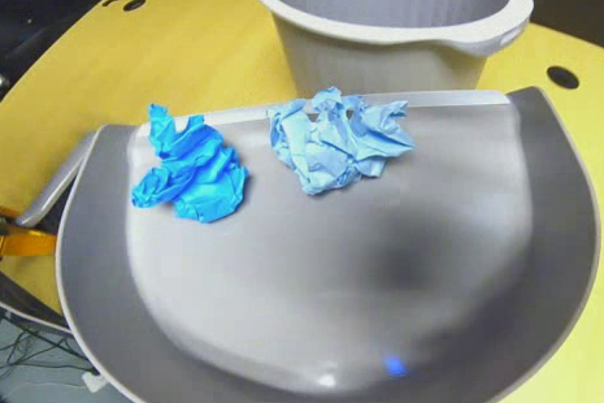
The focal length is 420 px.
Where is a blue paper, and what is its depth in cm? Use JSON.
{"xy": [338, 144], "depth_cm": 15.7}
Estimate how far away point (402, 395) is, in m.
0.122
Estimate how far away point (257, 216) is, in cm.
16.0
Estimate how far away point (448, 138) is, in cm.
15.4
